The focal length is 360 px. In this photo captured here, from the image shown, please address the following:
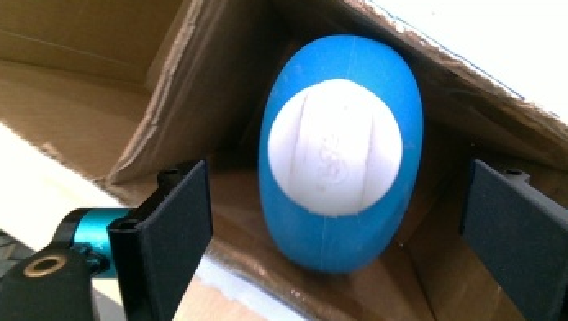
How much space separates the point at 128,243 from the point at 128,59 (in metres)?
0.23

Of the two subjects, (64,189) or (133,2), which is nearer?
(133,2)

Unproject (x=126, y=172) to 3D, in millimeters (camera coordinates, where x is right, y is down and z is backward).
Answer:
(-60, 5, -139)

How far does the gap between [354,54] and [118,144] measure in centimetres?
12.2

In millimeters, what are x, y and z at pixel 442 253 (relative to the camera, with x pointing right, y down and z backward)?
(95, 56, -205)

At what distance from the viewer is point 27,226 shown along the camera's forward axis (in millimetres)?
352

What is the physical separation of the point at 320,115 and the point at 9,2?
0.17 meters

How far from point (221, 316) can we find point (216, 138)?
18.7cm

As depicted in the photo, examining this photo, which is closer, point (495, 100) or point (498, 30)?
point (495, 100)

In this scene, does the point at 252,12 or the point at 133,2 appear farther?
the point at 133,2

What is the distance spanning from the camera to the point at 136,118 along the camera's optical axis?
0.730 ft

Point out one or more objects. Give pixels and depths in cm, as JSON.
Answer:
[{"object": "white cap", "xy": [334, 146], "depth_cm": 11.2}]

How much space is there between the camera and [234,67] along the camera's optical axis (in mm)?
191

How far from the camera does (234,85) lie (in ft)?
0.68

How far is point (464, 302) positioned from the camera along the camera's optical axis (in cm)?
15.8

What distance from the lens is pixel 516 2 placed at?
24.2cm

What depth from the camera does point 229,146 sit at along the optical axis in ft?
0.87

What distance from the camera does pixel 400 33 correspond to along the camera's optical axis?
0.354 ft
